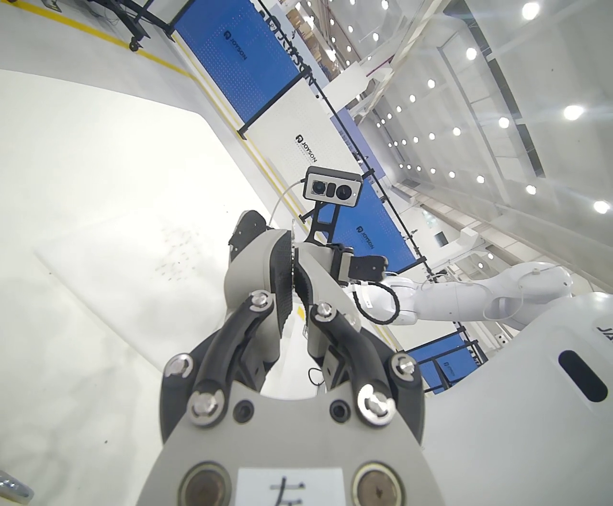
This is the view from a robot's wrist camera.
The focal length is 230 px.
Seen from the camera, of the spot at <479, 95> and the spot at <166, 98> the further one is the spot at <479, 95>.
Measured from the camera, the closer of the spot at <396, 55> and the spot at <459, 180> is the spot at <396, 55>.
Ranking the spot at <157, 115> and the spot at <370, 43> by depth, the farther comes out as the spot at <370, 43>.
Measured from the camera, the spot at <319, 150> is 9.5 feet away.
